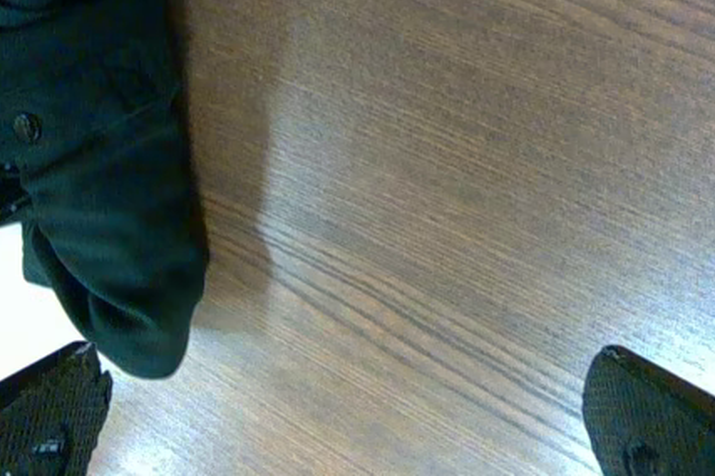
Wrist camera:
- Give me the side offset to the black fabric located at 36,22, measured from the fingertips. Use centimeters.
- Left 12.8 cm.
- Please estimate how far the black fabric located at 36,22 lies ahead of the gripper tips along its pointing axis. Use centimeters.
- About 15.4 cm.
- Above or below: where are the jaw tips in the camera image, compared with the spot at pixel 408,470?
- Above.
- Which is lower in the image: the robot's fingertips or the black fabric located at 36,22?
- The robot's fingertips.
